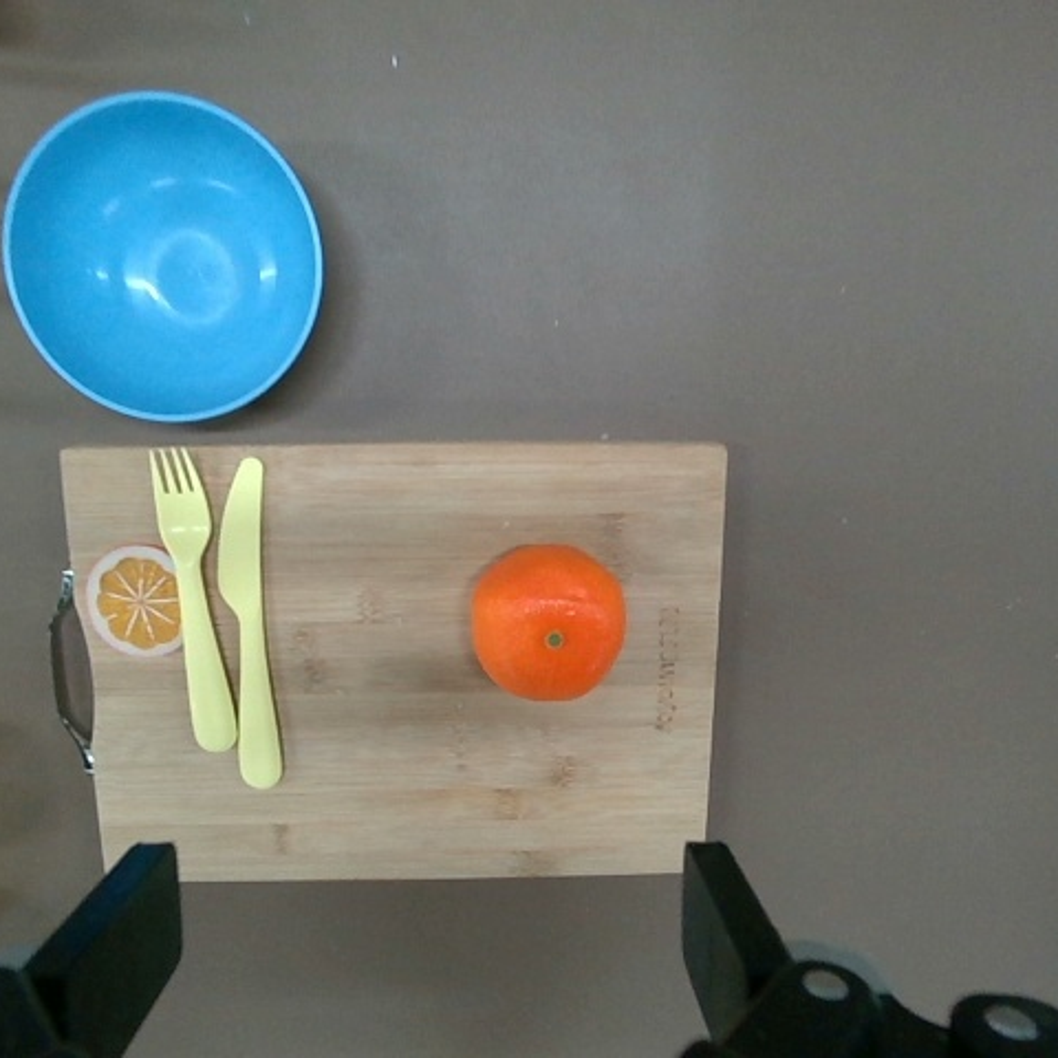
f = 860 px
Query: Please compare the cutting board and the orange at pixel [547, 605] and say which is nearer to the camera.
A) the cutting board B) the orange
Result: B
